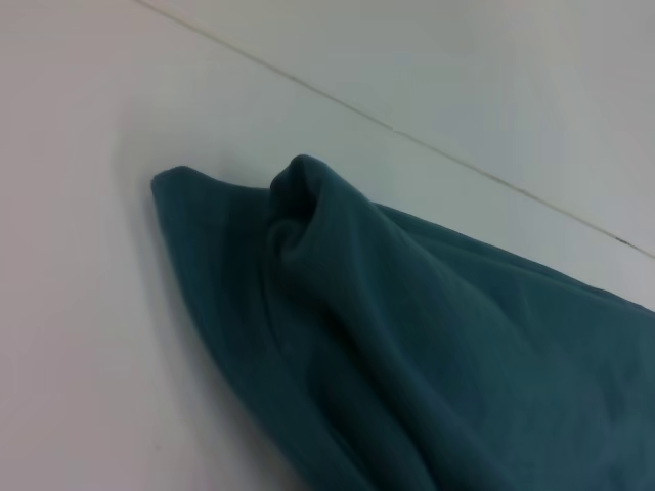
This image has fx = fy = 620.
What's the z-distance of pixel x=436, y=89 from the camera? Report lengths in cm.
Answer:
Estimated at 38 cm.
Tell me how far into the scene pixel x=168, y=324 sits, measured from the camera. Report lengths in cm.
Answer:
Somewhere near 21 cm.
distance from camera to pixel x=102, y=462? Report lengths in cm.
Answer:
It's about 17 cm away.
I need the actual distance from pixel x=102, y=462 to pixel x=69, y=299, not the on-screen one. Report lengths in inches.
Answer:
Best guess: 2 in.
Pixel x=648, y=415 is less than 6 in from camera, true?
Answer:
no
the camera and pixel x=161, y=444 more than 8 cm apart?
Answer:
yes
